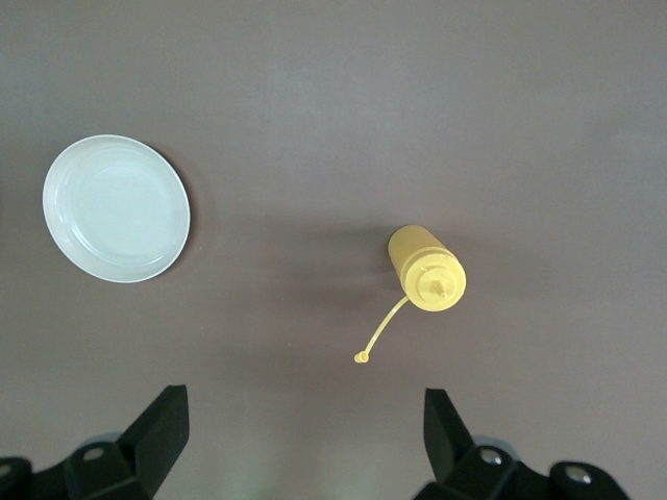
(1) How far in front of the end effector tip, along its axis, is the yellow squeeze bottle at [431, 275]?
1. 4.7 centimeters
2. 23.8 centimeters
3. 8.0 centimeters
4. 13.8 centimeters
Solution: 2
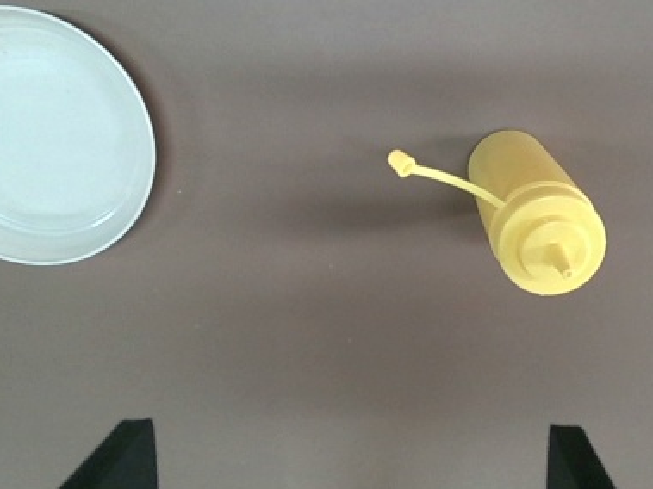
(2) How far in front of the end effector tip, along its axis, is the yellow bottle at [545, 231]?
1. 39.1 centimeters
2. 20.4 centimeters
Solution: 2
